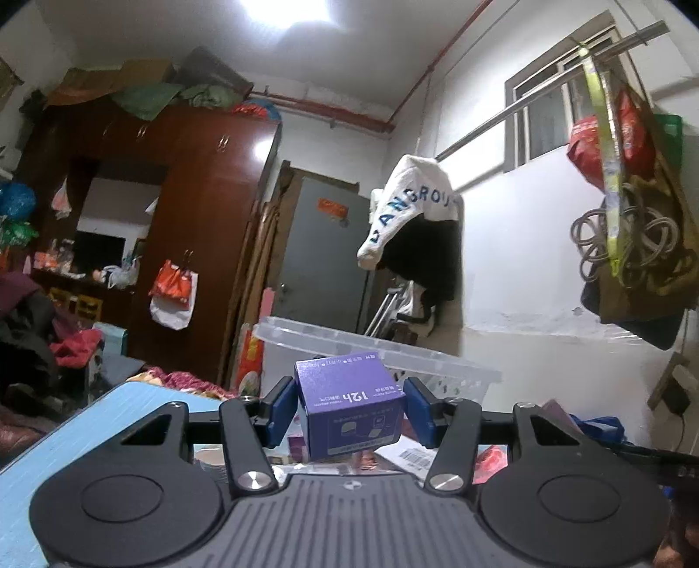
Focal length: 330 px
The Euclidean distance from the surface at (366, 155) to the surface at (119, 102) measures 2.49 m.
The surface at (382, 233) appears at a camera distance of 1.27 m.
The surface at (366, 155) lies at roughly 3.02 m from the camera.
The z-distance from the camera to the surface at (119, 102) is 1.87 m.
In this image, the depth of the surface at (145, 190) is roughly 2.46 m.
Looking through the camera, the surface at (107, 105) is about 1.86 m away.
